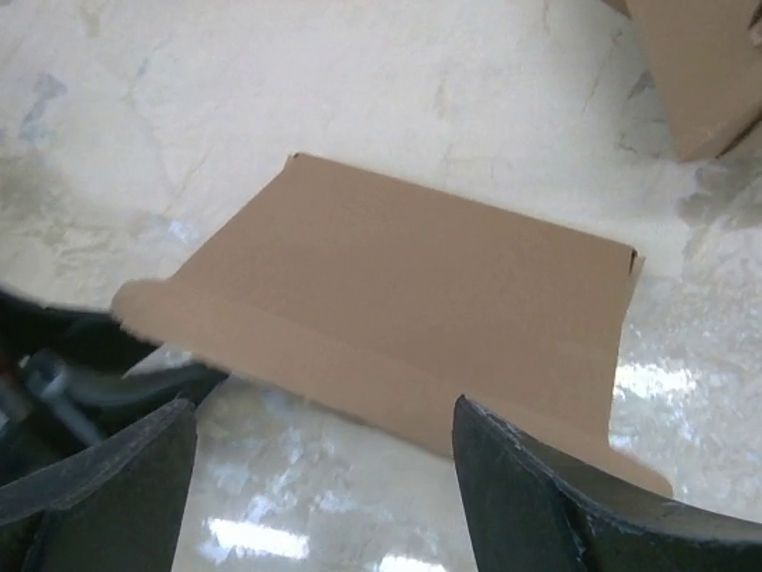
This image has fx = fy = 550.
Give the along-axis distance from the fingertip plane to the paper box near (369,293).
1) 7 in 2) 4 in
2) 4 in
Must the jaws be moved left so they line up with the paper box near (369,293)?
1) Yes 2) No
2) No
